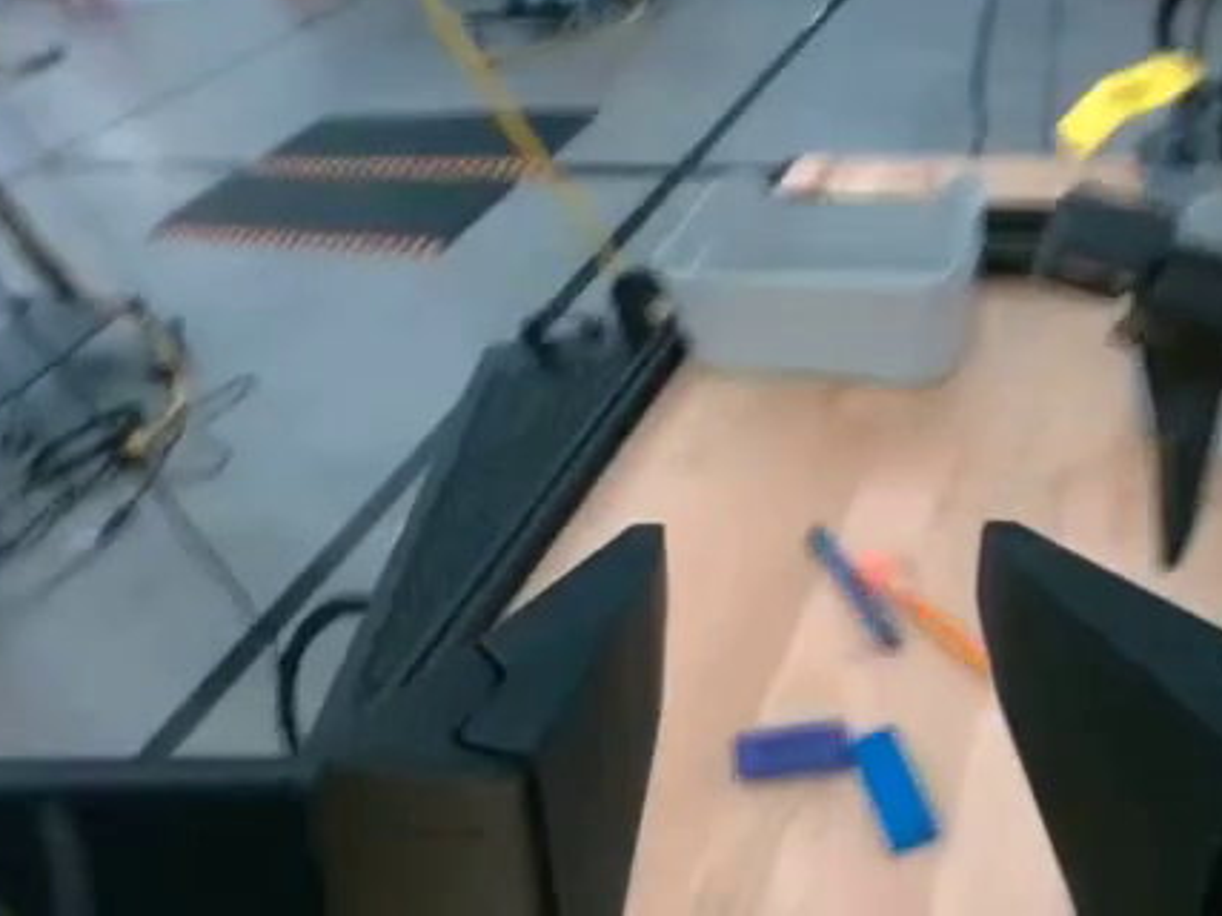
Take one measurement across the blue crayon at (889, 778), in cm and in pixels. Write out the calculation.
True span ≈ 4.8 cm
Endpoints: (870, 734), (919, 847)
Span in pixels = √((919 − 870)² + (847 − 734)²) = 123 px
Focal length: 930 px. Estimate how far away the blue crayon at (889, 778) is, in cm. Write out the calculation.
Distance from the camera = focal length × true span / span in pixels = 930 × 4.8 / 123 = 36.3 cm
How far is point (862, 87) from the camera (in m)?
3.051
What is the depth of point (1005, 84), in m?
2.849
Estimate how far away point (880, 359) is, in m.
0.567
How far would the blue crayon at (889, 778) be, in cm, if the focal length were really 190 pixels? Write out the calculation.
Distance from the camera = focal length × true span / span in pixels = 190 × 4.8 / 123 = 7.4 cm
